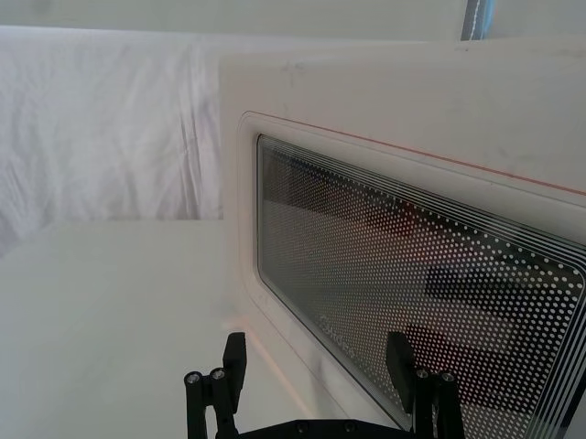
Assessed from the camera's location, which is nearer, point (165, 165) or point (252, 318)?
point (252, 318)

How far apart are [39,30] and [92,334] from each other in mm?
512

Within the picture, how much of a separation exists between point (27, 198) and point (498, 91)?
77.9 centimetres

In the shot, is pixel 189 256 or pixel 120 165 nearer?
pixel 189 256

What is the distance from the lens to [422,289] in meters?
0.177

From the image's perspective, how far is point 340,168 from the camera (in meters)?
0.203

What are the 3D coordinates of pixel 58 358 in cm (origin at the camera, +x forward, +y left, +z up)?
(33.9, 22.4, -13.0)

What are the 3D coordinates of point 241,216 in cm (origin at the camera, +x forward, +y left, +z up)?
(32.5, 4.9, 0.4)

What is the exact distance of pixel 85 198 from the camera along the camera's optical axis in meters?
0.673

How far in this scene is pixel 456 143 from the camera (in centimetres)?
13.6

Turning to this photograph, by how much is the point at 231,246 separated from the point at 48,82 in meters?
0.497

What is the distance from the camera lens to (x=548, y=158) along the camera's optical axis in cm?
11.2

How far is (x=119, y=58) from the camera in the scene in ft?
1.957

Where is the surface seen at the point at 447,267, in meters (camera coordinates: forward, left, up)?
(0.167, -0.070, -0.022)

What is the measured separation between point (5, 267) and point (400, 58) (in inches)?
21.69

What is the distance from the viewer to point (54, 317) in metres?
0.390

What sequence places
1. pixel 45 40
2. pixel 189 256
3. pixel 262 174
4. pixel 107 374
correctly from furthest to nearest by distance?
pixel 45 40
pixel 189 256
pixel 107 374
pixel 262 174

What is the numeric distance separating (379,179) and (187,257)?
0.395 meters

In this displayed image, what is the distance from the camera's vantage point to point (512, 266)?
0.137 meters

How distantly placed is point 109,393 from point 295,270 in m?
0.195

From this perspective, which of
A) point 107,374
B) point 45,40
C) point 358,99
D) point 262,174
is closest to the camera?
point 358,99

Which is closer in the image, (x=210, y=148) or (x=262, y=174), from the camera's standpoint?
(x=262, y=174)

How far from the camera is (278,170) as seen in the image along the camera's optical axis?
0.856 feet
